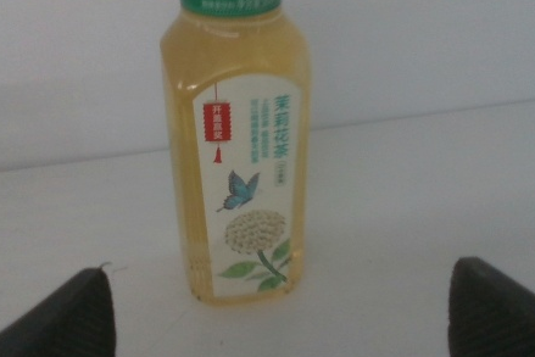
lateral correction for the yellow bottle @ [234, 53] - left
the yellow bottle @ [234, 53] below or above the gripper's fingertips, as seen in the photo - above
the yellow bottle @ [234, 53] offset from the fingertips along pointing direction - 11 cm
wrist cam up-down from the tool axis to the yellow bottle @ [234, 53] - up by 4 cm
